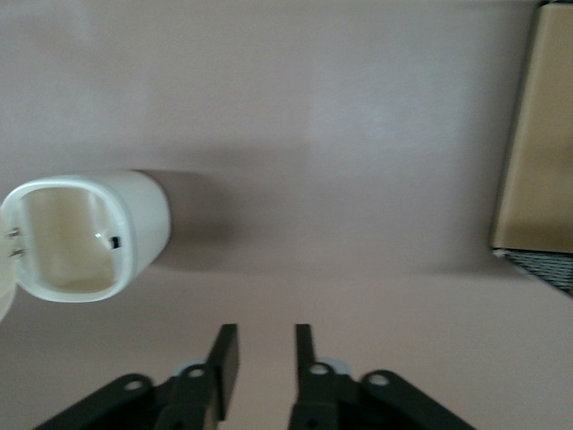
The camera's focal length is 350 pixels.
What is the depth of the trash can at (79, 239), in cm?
36.1
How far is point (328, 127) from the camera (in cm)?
44.3
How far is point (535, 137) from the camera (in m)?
0.41
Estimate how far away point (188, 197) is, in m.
0.47
